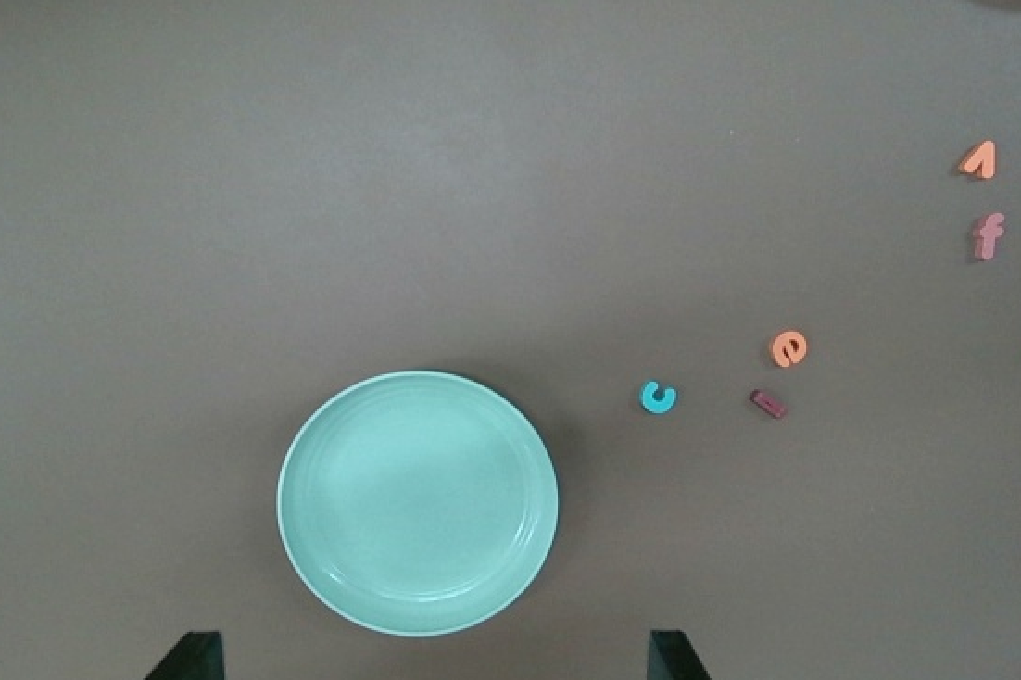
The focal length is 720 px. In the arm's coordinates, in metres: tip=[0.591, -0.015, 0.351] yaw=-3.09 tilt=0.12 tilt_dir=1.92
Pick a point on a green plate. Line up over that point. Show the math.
Green plate: at (417, 501)
Going straight down, the gripper lands at: (451, 360)
Gap right in the image ≈ -0.026 m
Gap up in the image ≈ -0.103 m
Image right, in the arm's axes = (cos(yaw), sin(yaw)) = (cos(-3.09), sin(-3.09)) = (-0.999, -0.052)
Image up, in the arm's axes = (-sin(yaw), cos(yaw)) = (0.052, -0.999)
Move = gap right · image right + gap up · image up = -0.026 · (-0.999, -0.052) + (-0.103) · (0.052, -0.999) = (0.021, 0.104) m
New position = tip + move = (0.591, -0.015) + (0.021, 0.104) = (0.612, 0.089) m
Distance to move = √(0.021² + 0.104²) = 0.106 m
Lined up already (within 0.02 m)? 0.106 ≥ 0.02, so no
